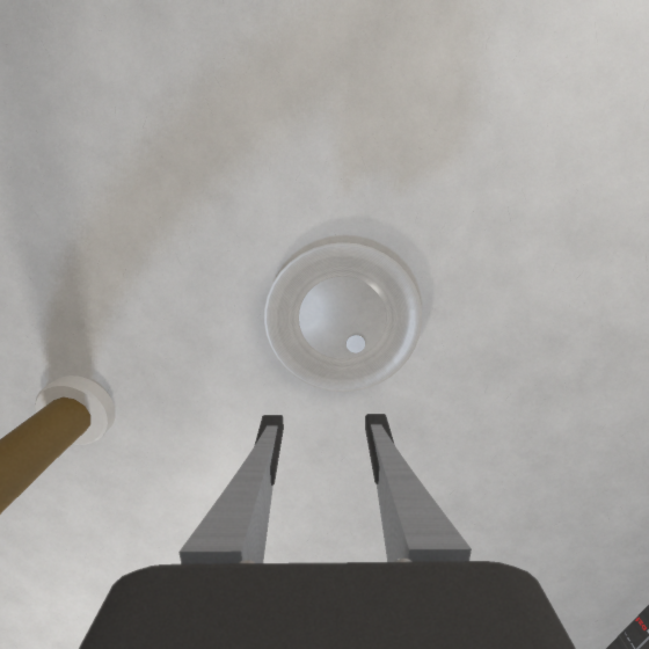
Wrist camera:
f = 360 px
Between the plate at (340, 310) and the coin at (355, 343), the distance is 4.3 cm.
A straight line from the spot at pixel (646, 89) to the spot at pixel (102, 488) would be 76.6 cm long.
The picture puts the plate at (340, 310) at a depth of 40.3 cm.
